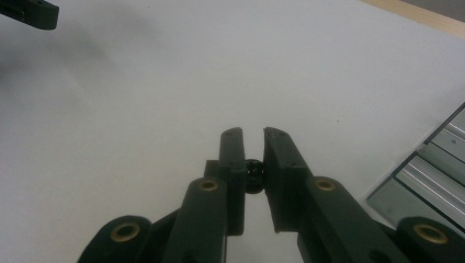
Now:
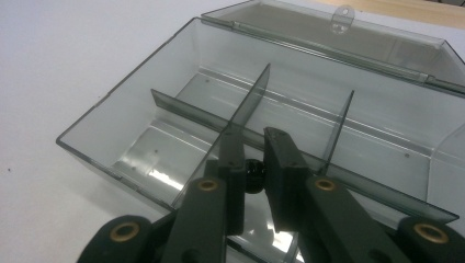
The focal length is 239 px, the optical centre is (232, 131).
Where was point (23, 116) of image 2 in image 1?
[267, 117]
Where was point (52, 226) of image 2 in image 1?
hidden
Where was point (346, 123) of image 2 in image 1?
out of view
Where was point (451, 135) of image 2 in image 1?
out of view
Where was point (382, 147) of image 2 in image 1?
out of view
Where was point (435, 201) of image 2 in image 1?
out of view
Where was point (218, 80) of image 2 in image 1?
out of view
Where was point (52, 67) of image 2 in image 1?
[283, 76]
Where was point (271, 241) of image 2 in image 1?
out of view
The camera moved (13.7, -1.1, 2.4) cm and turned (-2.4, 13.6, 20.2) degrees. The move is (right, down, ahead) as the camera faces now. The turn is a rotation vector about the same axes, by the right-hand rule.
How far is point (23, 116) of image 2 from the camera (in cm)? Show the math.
Same point in image 1: (267, 117)
Lens distortion: small
Without the rotation = (267, 117) rotated by (2.4, -13.6, -20.2) degrees = (202, 106)
Parallax in x = 202 - 23 = 179 px
Pixels from centre = 202 - 232 = -30 px
Depth = (focal length × move right - pixels from centre × move ahead) / parallax = (239 × 13.7 - (-30) × 2.4) / 179 = (3274.3 - (-72)) / 179 = 3346.3 / 179 = 18.7 cm
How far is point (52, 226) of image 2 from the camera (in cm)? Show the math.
Same point in image 1: hidden, so can't triangulate
Depth ≈ 13.5 cm
